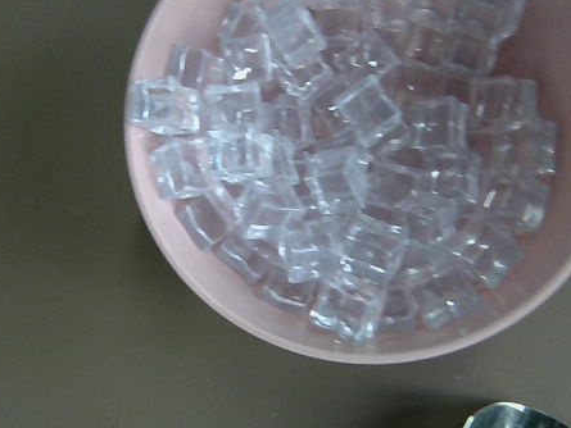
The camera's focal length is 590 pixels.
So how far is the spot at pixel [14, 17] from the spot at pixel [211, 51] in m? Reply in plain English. The distance from the spot at pixel [14, 17] to the spot at pixel [211, 51] is 0.168 m.
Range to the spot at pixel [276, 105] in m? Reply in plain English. Along the camera's viewing axis, the spot at pixel [276, 105] is 0.329 m out.
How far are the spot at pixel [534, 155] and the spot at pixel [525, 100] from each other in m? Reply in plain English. Between the spot at pixel [534, 155] and the spot at pixel [525, 100], the distance is 0.029 m.
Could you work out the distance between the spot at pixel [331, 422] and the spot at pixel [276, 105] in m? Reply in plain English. The 3D distance between the spot at pixel [331, 422] and the spot at pixel [276, 105] comes to 0.178 m.
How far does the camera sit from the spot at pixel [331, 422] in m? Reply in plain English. In camera coordinates, the spot at pixel [331, 422] has a depth of 0.327 m.
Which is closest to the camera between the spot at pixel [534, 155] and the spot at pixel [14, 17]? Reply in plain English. Looking at the spot at pixel [534, 155] and the spot at pixel [14, 17], what sits nearer the lens is the spot at pixel [534, 155].
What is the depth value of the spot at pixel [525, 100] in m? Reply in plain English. The camera depth at the spot at pixel [525, 100] is 0.311 m.
